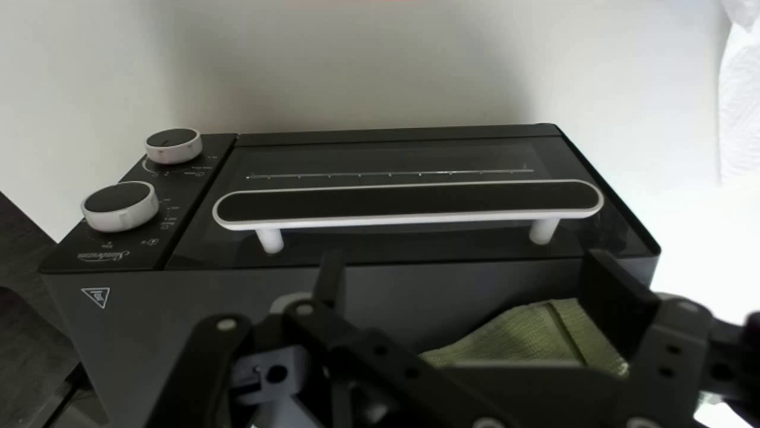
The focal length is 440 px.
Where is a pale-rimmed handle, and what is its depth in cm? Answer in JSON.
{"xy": [410, 202], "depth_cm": 23.1}
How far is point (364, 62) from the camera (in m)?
0.39
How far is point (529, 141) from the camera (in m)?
0.36
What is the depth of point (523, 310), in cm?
25.3
